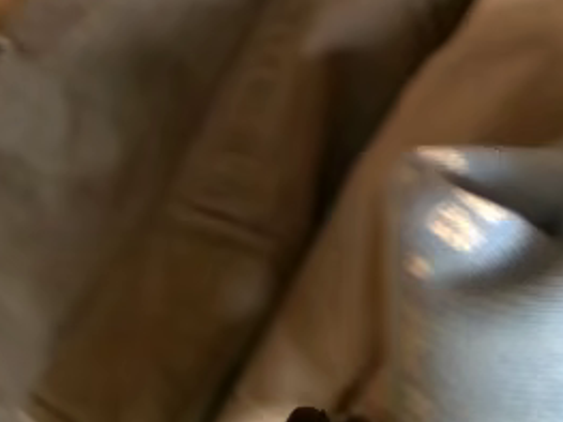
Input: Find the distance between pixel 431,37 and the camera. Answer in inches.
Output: 4.9 in.
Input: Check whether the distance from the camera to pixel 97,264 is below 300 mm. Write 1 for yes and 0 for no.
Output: 1
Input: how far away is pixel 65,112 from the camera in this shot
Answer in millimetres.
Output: 133 mm.
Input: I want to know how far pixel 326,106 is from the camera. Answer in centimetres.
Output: 12.2 cm.
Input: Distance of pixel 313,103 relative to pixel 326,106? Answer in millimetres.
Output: 2 mm.
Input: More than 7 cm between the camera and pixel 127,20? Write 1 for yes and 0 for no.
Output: 1
